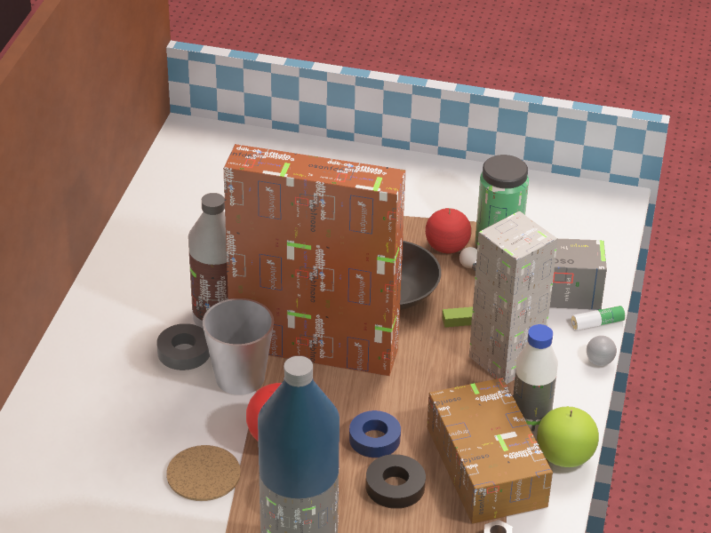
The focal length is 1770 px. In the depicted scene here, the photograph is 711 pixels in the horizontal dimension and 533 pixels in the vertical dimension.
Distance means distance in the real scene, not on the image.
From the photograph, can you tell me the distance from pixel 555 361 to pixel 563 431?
0.084m

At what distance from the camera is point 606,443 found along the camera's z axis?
296.3cm

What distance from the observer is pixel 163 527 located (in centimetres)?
209.5

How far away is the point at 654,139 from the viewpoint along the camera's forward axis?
2561 mm

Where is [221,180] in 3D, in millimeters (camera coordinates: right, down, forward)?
(-197, -126, 2613)

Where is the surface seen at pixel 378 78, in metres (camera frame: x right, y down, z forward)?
(0.033, -0.277, 2.614)

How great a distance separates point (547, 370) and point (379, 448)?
0.226 meters

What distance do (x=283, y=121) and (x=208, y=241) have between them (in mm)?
479

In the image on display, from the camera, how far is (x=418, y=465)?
7.058ft

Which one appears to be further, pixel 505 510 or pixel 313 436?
pixel 505 510

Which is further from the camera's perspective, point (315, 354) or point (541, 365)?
point (315, 354)

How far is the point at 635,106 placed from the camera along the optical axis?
432.5cm

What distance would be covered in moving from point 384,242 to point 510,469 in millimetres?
314

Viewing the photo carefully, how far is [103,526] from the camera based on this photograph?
2.094m

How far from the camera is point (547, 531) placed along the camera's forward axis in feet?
6.889

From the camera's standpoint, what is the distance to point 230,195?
85.27 inches

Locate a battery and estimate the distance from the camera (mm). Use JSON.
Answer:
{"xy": [598, 317], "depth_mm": 2367}

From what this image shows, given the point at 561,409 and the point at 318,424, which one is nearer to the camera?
the point at 318,424
